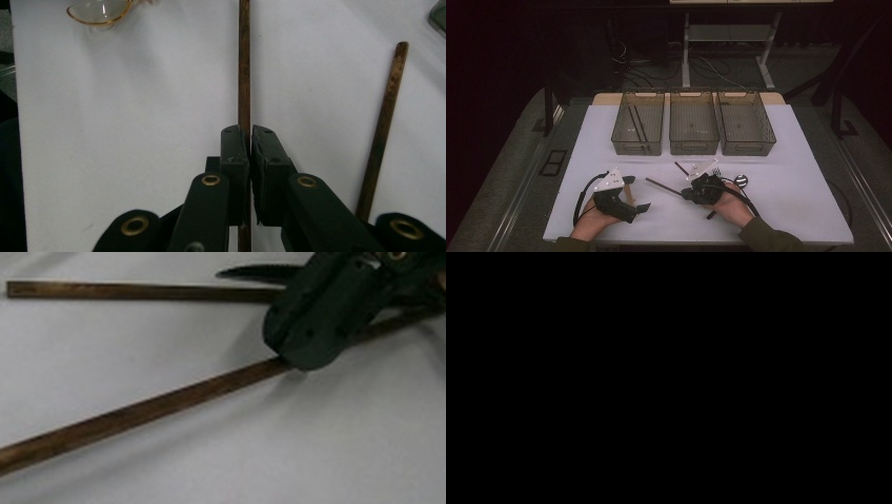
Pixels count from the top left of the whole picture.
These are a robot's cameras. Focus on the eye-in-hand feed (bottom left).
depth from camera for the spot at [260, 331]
244 millimeters
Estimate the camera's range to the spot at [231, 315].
247 millimeters
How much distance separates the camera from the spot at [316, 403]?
216 millimeters
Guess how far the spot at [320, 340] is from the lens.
202 millimeters
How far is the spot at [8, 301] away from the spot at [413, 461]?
174 millimeters
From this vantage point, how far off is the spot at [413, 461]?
205 millimeters
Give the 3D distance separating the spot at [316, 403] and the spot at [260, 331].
46 millimeters
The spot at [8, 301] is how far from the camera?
219 millimeters
